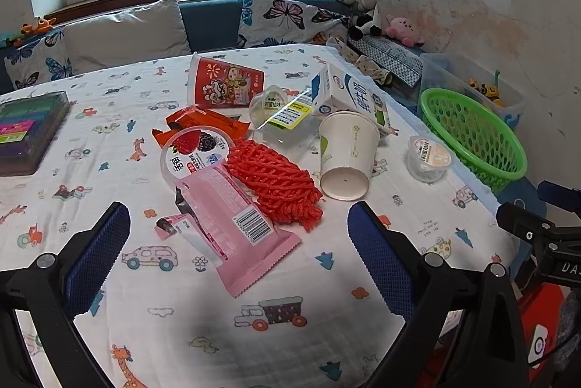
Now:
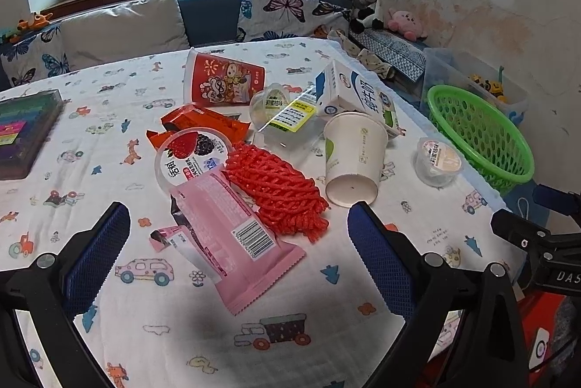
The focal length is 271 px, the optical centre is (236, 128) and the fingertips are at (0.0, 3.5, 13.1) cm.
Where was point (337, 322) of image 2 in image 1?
[331, 305]
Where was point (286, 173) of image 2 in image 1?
[282, 165]
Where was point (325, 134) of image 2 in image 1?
[320, 133]
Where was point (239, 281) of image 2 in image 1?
[239, 265]
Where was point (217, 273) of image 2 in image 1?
[218, 257]
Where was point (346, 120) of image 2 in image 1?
[339, 119]
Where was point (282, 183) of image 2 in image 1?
[279, 173]
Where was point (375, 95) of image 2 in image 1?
[368, 96]
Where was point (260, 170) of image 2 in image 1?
[259, 162]
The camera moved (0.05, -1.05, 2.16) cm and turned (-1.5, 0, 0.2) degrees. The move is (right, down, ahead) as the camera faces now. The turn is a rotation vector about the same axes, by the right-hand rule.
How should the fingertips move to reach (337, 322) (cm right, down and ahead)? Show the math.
Match in image 1: (331, 305)
Lens distortion: too large to triangulate
Depth ≈ 15.9 cm
Right of the camera ≈ 7.8 cm
Down from the camera ≈ 15.0 cm
Offset = (right, down, depth) - fingertips = (7.8, 15.0, 15.9) - (0.0, 3.5, 13.1) = (7.8, 11.5, 2.8) cm
Between the fingers? no
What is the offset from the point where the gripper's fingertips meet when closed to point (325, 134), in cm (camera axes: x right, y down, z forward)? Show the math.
Match in image 1: (320, 133)
Lens distortion: small
Without the rotation = (320, 133) rotated by (1.5, 0, -0.2) degrees = (320, 126)
Parallax in y = 126 - 134 = -8 px, too small to triangulate
Depth ≈ 29.1 cm
Right of the camera ≈ 10.0 cm
Down from the camera ≈ 0.7 cm
Offset = (right, down, depth) - fingertips = (10.0, 0.7, 29.1) - (0.0, 3.5, 13.1) = (10.0, -2.8, 16.0) cm
Between the fingers? no
